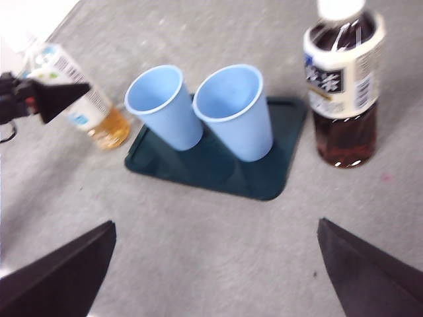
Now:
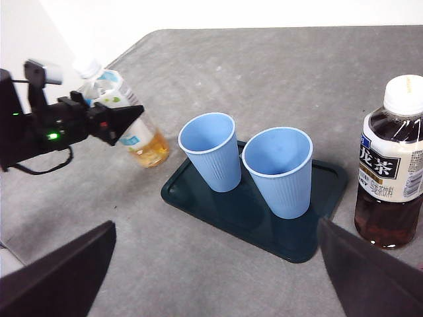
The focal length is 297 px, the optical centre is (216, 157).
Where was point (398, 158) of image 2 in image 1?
[343, 68]
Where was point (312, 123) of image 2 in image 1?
[265, 60]
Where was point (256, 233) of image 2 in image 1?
[225, 181]
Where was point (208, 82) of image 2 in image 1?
[152, 39]
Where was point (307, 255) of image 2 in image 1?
[277, 191]
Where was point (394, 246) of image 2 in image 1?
[358, 162]
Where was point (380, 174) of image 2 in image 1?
[328, 90]
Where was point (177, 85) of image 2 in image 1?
[121, 49]
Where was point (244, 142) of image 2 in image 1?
hidden
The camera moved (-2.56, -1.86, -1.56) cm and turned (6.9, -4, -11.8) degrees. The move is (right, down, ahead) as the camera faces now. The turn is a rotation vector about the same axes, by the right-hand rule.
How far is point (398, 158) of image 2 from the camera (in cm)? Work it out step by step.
Match in image 1: (343, 68)
Lens distortion: small
With the camera's turn undone = (343, 68) rotated by (-6.9, 4, 11.8) degrees = (377, 133)
Parallax in y = 133 − 158 = -25 px
Pixels from centre = 133 − 157 = -24 px
Depth = (focal length × move down − pixels from centre × move ahead) / parallax = (297 × (-1.86) − (-24) × (-1.56)) / (-25) = (-552.42 − 37.44) / (-25) = -589.86 / (-25) = 23.6 cm
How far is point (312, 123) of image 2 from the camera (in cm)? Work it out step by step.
Match in image 1: (265, 60)
Lens distortion: small
With the camera's turn undone = (265, 60) rotated by (-6.9, 4, 11.8) degrees = (300, 111)
Parallax in x = 300 − 312 = -12 px
Pixels from centre = 300 − 216 = 84 px
Depth = (focal length × move right − pixels from centre × move ahead) / parallax = (297 × (-2.56) − 84 × (-1.56)) / (-12) = (-760.32 − (-131.04)) / (-12) = -629.28 / (-12) = 52.4 cm
